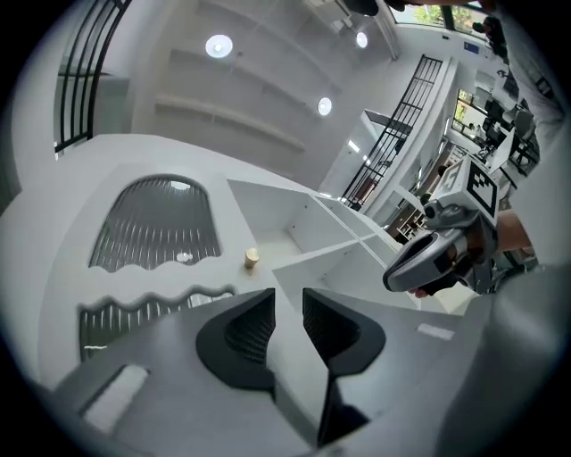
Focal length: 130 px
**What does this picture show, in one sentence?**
It shows a gripper's view of a white surface with recessed compartments and shiny ridged panels inside a bright, high-ceilinged room.

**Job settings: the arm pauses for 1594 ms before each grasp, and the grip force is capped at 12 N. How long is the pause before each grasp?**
1594 ms

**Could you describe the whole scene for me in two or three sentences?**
A fisheye view shows black gripper fingers in front of a white unit with open compartments, two ridged metallic panels with wavy edges and a small tan object. At the right, a person holds another gripper-like device carrying a black-and-white square marker. Behind are a high white ceiling with round lights, black railings and a room with desks.

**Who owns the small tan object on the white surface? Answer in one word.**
Unknown

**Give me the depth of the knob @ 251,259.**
0.5 ft

